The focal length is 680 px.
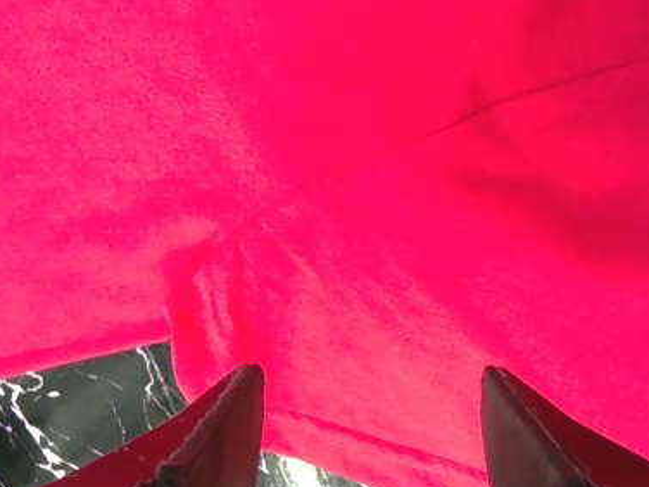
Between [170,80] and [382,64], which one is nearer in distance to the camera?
[382,64]

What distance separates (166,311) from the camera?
0.731 ft

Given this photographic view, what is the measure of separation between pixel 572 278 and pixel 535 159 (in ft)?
0.12

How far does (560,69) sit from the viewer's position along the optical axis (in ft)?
0.53

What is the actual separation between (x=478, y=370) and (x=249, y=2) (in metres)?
0.12

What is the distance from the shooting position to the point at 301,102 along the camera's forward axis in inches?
7.49

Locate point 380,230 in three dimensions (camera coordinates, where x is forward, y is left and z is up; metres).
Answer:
(0.196, -0.016, 0.004)

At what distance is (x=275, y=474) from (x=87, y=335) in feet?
0.29

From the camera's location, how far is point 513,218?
0.18 meters

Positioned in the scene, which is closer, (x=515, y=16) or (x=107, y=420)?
(x=515, y=16)

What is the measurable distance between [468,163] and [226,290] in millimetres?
86

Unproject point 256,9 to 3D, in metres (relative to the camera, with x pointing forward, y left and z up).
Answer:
(0.184, 0.018, 0.061)

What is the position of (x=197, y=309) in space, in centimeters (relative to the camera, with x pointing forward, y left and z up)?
(21.7, 4.0, -2.1)

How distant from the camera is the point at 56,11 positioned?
0.21 meters

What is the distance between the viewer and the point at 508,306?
0.628 ft

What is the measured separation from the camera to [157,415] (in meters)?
0.27

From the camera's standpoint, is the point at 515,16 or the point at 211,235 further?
the point at 211,235

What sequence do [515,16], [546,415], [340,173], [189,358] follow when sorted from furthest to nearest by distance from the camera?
[189,358], [340,173], [515,16], [546,415]

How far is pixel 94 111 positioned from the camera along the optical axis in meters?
0.22

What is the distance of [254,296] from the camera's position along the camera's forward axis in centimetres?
21.6

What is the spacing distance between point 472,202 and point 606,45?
2.01 inches

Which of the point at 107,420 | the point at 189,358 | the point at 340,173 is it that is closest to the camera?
the point at 340,173

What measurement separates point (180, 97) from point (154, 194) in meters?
0.03
